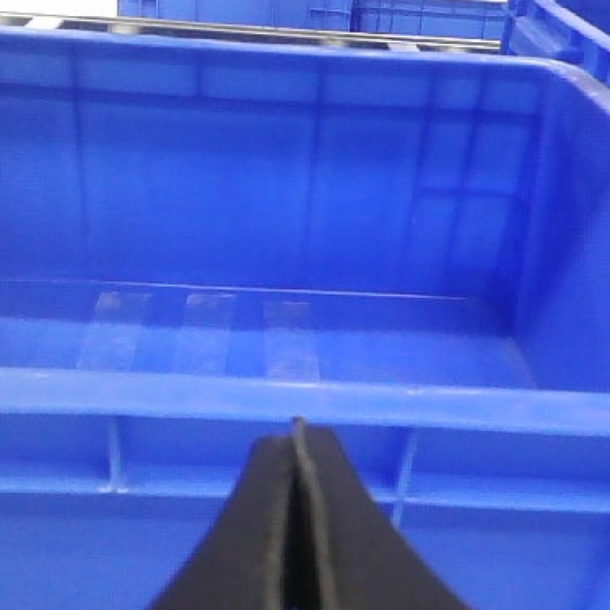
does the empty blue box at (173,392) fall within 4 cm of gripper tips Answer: no
